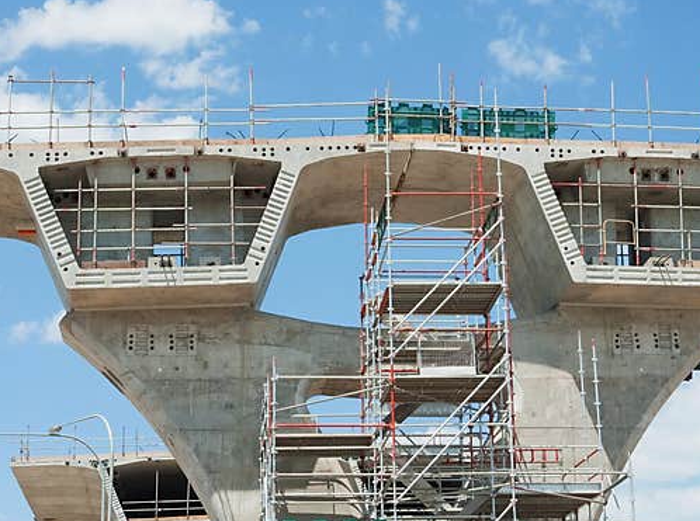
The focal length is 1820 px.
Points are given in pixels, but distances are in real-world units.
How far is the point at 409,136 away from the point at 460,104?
228 centimetres

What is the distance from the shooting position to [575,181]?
54.9m

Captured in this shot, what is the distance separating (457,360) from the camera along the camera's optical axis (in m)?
53.4

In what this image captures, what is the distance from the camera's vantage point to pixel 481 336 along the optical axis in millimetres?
52908

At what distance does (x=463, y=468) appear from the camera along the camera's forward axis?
5194 cm

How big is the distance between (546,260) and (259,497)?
1098 cm

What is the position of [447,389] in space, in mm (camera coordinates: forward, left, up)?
(50855, -2738, -3625)

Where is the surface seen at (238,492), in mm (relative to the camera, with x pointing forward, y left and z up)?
(52131, 3194, -6637)

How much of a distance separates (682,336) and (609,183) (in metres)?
5.12

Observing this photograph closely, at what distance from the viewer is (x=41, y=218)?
52.4 metres

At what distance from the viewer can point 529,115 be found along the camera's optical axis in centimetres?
5483

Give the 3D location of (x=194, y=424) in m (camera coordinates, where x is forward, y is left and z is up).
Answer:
(52.57, 4.48, -4.74)

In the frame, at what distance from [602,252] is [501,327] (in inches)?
194

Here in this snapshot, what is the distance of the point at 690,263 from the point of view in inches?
2099

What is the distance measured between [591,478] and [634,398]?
291 centimetres

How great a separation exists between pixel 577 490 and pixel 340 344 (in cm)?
856

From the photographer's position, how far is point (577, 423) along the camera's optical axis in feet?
174

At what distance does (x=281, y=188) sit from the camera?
2068 inches
